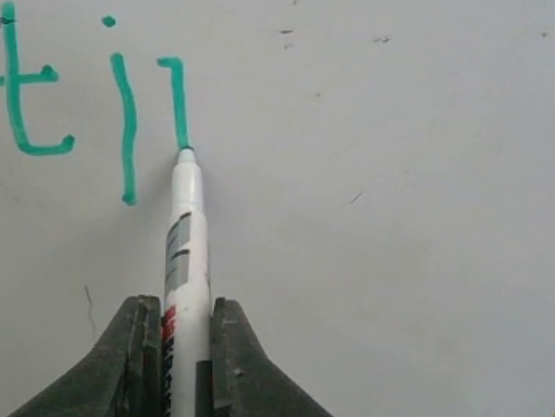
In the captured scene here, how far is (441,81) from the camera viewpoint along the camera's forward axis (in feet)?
0.655

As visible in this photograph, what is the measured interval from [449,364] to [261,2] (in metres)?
0.153

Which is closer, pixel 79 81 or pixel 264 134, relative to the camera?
pixel 79 81

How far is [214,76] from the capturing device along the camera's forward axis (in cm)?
18.3

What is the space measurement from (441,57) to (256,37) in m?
0.052

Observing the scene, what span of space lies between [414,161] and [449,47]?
0.035 metres

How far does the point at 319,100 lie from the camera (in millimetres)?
194

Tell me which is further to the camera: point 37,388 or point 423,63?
point 37,388

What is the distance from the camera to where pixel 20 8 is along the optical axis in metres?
0.162

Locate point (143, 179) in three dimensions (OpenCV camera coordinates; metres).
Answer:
(-0.038, -0.008, 0.193)

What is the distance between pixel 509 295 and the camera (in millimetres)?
249

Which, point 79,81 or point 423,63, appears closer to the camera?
point 79,81

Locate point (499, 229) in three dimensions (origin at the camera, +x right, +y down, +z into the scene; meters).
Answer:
(0.071, 0.007, 0.232)

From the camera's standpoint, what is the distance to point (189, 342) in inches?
5.20

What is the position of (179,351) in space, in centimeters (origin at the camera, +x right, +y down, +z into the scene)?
(-1.9, 2.7, 13.0)

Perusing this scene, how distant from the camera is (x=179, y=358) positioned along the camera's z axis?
0.128m

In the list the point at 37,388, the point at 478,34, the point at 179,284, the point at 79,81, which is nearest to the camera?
the point at 179,284

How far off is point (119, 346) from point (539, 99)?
0.152 metres

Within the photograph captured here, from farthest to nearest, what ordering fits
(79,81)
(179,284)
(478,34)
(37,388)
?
(37,388), (478,34), (79,81), (179,284)

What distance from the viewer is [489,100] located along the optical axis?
206mm

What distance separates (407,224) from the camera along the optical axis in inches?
8.76

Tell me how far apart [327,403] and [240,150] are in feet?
0.363

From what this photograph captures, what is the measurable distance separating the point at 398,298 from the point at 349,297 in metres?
0.017
